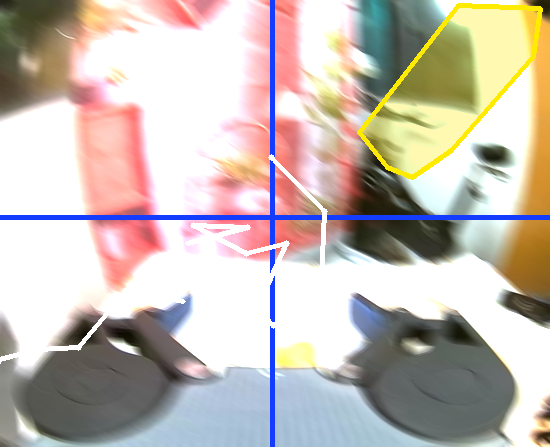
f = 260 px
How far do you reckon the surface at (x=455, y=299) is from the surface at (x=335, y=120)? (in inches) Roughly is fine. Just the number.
38
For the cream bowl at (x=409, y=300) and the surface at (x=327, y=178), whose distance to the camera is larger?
surface at (x=327, y=178)
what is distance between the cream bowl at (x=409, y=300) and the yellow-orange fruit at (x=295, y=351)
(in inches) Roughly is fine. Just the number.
10
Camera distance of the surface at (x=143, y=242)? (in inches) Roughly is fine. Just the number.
30
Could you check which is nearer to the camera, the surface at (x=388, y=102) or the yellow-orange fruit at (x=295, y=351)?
yellow-orange fruit at (x=295, y=351)
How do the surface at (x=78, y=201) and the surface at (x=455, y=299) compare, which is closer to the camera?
surface at (x=455, y=299)
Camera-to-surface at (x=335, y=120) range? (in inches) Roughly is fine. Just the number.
44
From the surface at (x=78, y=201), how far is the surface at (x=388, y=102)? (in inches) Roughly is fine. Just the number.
70
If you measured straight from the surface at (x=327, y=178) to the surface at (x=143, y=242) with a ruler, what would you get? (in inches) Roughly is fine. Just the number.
34
